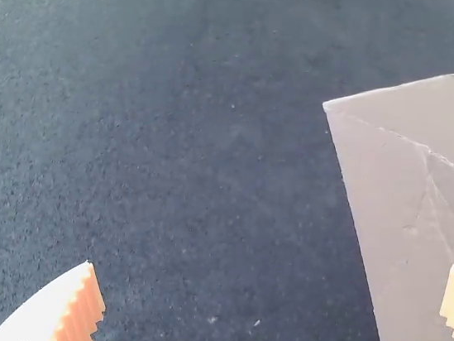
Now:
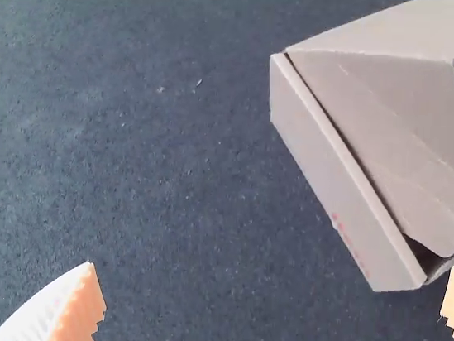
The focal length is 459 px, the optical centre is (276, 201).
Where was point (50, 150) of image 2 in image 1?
out of view
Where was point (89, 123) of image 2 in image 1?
[122, 332]
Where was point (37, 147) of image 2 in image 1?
hidden
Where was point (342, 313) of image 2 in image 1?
out of view
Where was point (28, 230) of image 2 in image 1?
out of view
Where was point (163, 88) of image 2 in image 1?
[213, 317]
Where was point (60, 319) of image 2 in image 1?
on the gripper
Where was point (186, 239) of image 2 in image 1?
out of view
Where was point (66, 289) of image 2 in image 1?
on the gripper
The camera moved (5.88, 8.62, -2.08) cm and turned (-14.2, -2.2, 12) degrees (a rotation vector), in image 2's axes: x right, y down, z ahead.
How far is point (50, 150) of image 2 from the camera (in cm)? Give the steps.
Match in image 1: out of view, so can't triangulate
Depth by eye ≈ 28.8 cm
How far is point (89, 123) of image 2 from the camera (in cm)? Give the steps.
Match in image 1: (122, 332)
Lens distortion: too large to triangulate
Depth by eye ≈ 29.3 cm
